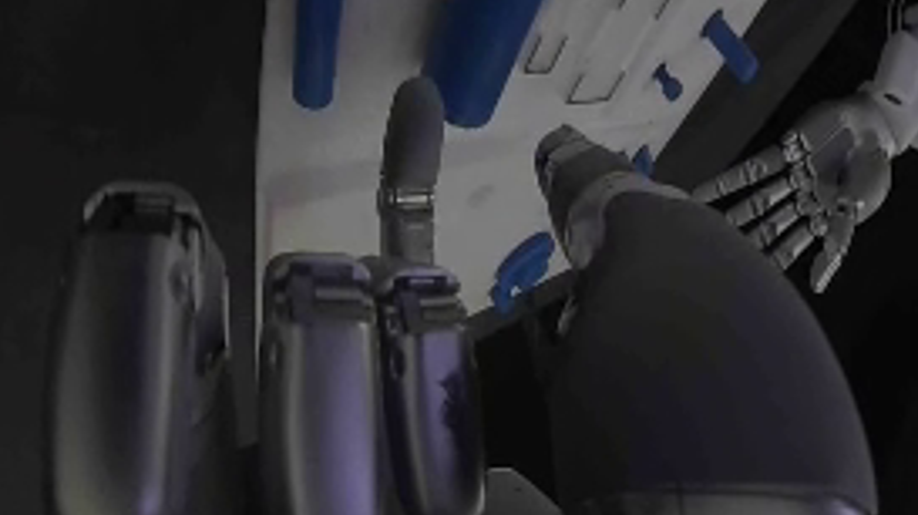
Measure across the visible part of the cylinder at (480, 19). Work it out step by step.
True span ~ 3.0 cm
Endpoints: (438, 1), (524, 39)
Span in the image = sqrt((524 - 438)**2 + (39 - 1)**2) = 94 px
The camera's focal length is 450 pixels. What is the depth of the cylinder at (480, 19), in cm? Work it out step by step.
Distance from the camera = focal length * true span / span in the image = 450 * 3.0 / 94 = 14.4 cm
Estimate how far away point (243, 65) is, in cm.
13.2
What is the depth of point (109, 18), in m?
0.094
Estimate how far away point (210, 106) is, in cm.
13.4
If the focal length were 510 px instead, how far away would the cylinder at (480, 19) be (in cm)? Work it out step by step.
Distance from the camera = focal length * true span / span in the image = 510 * 3.0 / 94 = 16.3 cm
